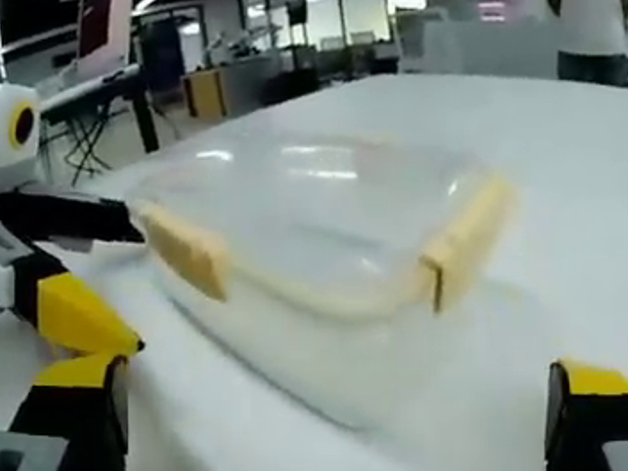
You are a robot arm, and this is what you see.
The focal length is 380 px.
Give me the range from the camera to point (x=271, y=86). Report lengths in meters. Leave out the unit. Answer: 4.77
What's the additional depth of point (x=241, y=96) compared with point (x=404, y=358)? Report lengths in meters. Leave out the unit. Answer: 4.53
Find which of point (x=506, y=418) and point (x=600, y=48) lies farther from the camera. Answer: point (x=600, y=48)
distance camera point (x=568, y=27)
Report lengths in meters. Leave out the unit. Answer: 1.54
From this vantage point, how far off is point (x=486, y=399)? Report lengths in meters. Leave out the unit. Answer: 0.13
